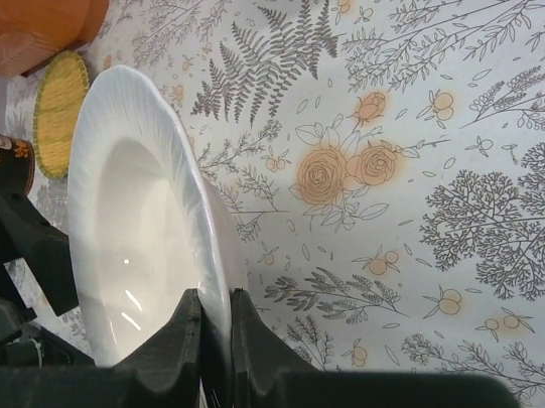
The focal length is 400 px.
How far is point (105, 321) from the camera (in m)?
0.240
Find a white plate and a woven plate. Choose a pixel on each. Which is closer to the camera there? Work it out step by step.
White plate: pixel (154, 236), depth: about 21.3 cm
Woven plate: pixel (64, 85), depth: about 56.4 cm
Comparison: 21.3 < 56.4
Closer to the camera: white plate
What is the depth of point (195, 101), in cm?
38.6
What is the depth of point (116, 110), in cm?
17.2
